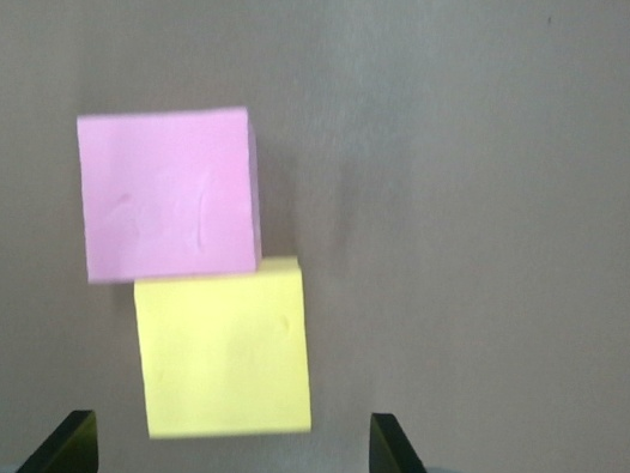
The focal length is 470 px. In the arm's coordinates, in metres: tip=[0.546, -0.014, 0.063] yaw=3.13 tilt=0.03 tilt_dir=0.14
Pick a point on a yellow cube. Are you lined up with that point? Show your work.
Yellow cube: pixel (224, 350)
Going straight down, the gripper lands at: (236, 423)
Gap right in the image ≈ -0.004 m
Gap up in the image ≈ 0.029 m
Image right, in the arm's axes = (cos(yaw), sin(yaw)) = (cos(3.13), sin(3.13)) = (-1.000, 0.012)
Image up, in the arm's axes = (-sin(yaw), cos(yaw)) = (-0.012, -1.000)
Move = gap right × image right + gap up × image up = -0.004 × (-1.000, 0.012) + 0.029 × (-0.012, -1.000) = (0.004, -0.029) m
Target = tip + move = (0.546, -0.014) + (0.004, -0.029) = (0.550, -0.043) m
Length of the move = √(0.004² + (-0.029)²) = 0.029 m
Lined up (within 0.02 m)? 0.029 ≥ 0.02, so no
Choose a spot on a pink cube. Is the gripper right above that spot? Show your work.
Pink cube: pixel (171, 194)
Going straight down, the gripper lands at: (236, 423)
Gap right in the image ≈ -0.022 m
Gap up in the image ≈ 0.087 m
Image right, in the arm's axes = (cos(yaw), sin(yaw)) = (cos(3.13), sin(3.13)) = (-1.000, 0.012)
Image up, in the arm's axes = (-sin(yaw), cos(yaw)) = (-0.012, -1.000)
Move = gap right × image right + gap up × image up = -0.022 × (-1.000, 0.012) + 0.087 × (-0.012, -1.000) = (0.021, -0.087) m
Target = tip + move = (0.546, -0.014) + (0.021, -0.087) = (0.567, -0.101) m
Length of the move = √(0.021² + (-0.087)²) = 0.089 m
Lined up (within 0.02 m)? 0.089 ≥ 0.02, so no
